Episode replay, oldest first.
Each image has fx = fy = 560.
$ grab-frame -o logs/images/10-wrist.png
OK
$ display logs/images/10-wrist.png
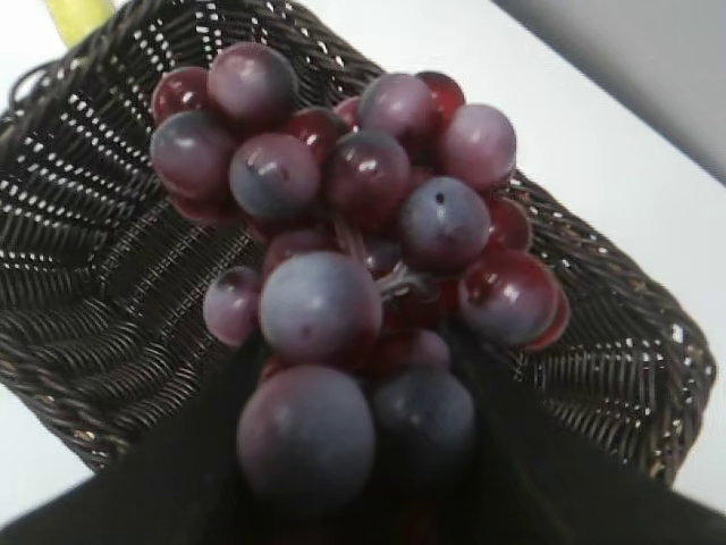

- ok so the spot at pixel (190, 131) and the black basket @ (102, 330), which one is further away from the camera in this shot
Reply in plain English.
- Between the spot at pixel (190, 131) and the black basket @ (102, 330), the one lying at greater depth is the black basket @ (102, 330).
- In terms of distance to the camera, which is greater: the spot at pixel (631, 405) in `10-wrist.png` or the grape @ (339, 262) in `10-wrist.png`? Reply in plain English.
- Comparing the spot at pixel (631, 405) in `10-wrist.png` with the grape @ (339, 262) in `10-wrist.png`, the object at greater depth is the spot at pixel (631, 405) in `10-wrist.png`.
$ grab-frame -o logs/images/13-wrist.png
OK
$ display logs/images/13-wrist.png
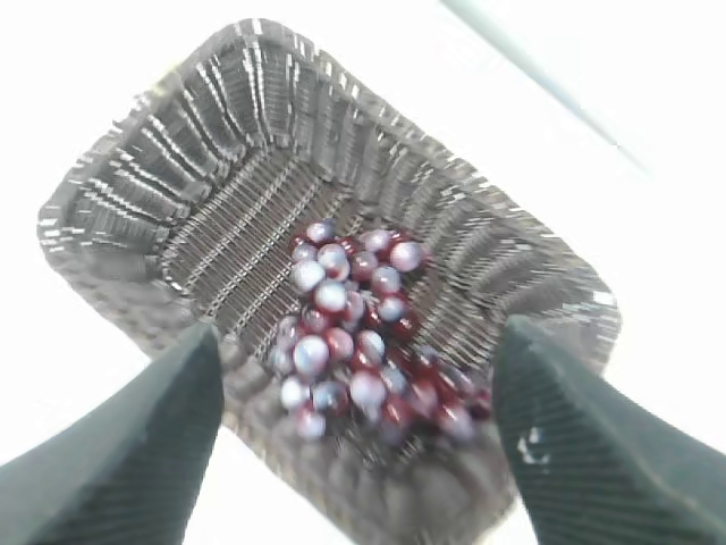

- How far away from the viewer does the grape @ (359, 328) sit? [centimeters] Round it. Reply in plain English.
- Relative to the camera, the grape @ (359, 328) sits at a depth of 36 cm.
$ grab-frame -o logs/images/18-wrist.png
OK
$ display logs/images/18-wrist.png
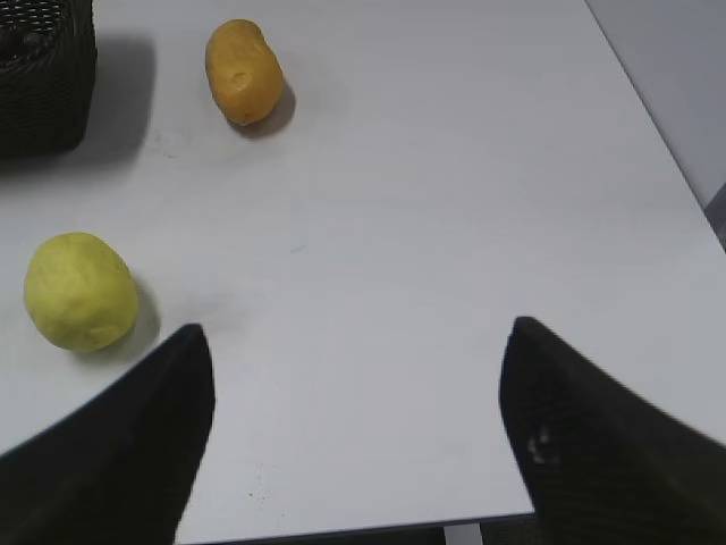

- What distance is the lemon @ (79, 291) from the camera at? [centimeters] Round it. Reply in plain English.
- The lemon @ (79, 291) is at a depth of 31 cm.
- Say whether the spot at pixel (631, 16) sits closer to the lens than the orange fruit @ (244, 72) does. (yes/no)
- no
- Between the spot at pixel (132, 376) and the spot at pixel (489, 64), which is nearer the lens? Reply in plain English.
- In the comparison between the spot at pixel (489, 64) and the spot at pixel (132, 376), the closer to the camera is the spot at pixel (132, 376).
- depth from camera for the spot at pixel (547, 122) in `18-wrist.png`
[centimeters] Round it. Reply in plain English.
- The estimated depth of the spot at pixel (547, 122) in `18-wrist.png` from the camera is 44 cm.
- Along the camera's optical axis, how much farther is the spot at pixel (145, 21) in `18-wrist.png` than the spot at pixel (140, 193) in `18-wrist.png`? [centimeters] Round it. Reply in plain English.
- The spot at pixel (145, 21) in `18-wrist.png` is more remote from the camera than the spot at pixel (140, 193) in `18-wrist.png` by 13 cm.
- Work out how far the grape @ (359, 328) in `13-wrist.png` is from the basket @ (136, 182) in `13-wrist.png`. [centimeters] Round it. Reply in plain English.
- Measured in 3D, the distance from the grape @ (359, 328) in `13-wrist.png` to the basket @ (136, 182) in `13-wrist.png` is 17 cm.
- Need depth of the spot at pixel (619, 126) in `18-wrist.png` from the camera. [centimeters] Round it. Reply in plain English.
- The range from the camera to the spot at pixel (619, 126) in `18-wrist.png` is 43 cm.
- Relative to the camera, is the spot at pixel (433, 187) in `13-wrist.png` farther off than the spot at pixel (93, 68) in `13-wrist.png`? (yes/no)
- no
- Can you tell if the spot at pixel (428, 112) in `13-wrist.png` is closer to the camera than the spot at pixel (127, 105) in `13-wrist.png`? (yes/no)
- no
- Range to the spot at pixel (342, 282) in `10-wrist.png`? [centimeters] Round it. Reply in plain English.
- The z-distance from the camera to the spot at pixel (342, 282) in `10-wrist.png` is 9 cm.
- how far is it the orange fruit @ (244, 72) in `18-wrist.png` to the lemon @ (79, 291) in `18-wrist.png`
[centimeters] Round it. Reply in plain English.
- As the crow flies, the orange fruit @ (244, 72) in `18-wrist.png` to the lemon @ (79, 291) in `18-wrist.png` is 19 cm.
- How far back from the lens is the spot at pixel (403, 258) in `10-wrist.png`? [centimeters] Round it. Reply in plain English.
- In camera coordinates, the spot at pixel (403, 258) in `10-wrist.png` has a depth of 11 cm.
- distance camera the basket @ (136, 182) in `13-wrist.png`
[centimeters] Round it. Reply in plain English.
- The estimated depth of the basket @ (136, 182) in `13-wrist.png` from the camera is 36 cm.
